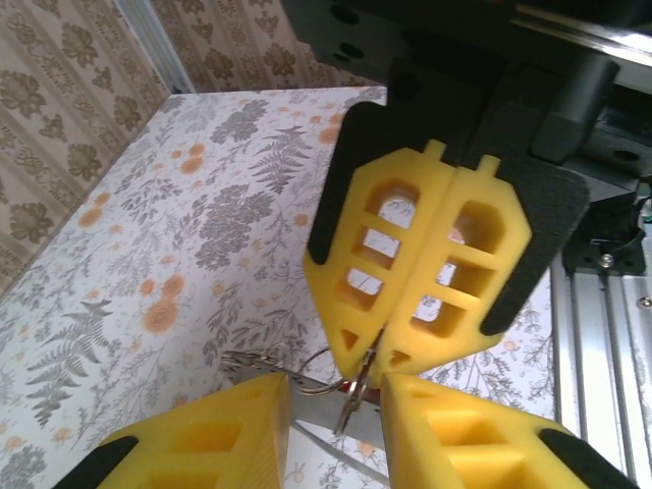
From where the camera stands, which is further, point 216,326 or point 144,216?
point 144,216

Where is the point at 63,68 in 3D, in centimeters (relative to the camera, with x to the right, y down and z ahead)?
(-44.4, -29.4, 65.5)

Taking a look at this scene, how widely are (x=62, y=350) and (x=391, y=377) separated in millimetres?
536

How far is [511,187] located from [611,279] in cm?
40.2

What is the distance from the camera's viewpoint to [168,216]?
598 mm

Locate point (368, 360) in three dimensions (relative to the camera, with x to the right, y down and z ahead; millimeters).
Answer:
(10, 29, 102)

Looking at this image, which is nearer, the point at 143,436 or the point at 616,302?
the point at 143,436

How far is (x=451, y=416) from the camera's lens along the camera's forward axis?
0.070m

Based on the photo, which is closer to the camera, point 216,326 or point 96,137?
point 216,326

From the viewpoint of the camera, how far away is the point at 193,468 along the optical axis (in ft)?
0.191

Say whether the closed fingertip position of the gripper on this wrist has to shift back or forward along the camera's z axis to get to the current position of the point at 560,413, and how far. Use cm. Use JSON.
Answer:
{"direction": "forward", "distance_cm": 24.0}

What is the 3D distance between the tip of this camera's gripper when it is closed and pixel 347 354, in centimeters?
1.1

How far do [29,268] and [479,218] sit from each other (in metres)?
0.718

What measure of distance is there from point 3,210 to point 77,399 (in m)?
0.341

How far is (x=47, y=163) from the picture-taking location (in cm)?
64.4

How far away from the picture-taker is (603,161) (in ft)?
0.355

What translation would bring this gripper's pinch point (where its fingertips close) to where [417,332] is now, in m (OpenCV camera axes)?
(0.019, -0.013, 0.002)

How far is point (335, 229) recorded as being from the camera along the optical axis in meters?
0.093

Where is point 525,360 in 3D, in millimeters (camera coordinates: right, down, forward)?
(182, 107, 366)

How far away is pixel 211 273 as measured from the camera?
1.678ft

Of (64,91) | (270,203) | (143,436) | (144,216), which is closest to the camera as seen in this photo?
(143,436)

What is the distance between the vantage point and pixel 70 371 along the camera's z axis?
0.465 m

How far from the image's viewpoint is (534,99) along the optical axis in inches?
2.92

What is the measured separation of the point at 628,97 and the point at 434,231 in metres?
0.056

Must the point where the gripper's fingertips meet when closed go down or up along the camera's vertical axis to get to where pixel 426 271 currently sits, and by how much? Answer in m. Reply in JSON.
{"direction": "up", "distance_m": 0.028}

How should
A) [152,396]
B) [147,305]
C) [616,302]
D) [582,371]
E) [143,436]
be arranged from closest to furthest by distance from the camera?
[143,436] → [582,371] → [616,302] → [152,396] → [147,305]
